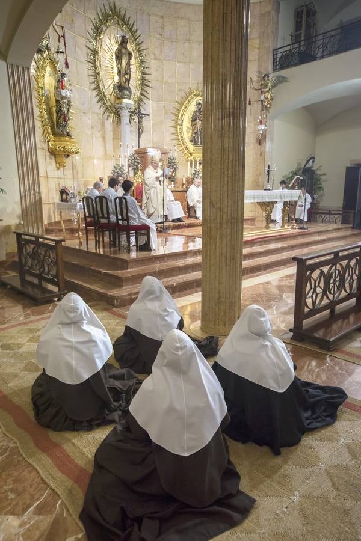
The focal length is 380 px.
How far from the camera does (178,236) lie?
9.83 metres

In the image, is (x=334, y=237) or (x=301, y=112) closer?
(x=334, y=237)

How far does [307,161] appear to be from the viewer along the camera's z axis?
15062mm

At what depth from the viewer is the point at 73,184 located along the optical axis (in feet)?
37.0

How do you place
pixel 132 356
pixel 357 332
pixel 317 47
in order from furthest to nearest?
pixel 317 47 > pixel 357 332 > pixel 132 356

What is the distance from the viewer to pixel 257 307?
2480mm

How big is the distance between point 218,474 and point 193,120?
45.8 ft

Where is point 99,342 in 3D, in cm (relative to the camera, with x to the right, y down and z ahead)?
(-61, 54, 281)

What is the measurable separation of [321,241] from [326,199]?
21.1 ft

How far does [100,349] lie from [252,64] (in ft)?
46.3

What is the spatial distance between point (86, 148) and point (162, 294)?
31.4 ft

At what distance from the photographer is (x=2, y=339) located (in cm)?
441

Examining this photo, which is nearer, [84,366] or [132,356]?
[84,366]

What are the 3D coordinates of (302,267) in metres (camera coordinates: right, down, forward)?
(1.33, -0.03, 4.07)

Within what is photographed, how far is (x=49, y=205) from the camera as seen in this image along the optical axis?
10.6 metres

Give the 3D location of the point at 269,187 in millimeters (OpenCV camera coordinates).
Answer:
(2657, -2477, 11234)

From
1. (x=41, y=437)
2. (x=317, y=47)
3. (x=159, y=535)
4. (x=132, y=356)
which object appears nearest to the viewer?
(x=159, y=535)

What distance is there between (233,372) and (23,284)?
5028 millimetres

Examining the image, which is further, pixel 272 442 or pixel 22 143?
pixel 22 143

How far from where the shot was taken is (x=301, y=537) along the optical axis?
1.88 metres

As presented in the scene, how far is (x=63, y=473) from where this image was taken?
2.34 meters

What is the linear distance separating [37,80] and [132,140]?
4.09 meters

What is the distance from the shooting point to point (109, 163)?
12664mm
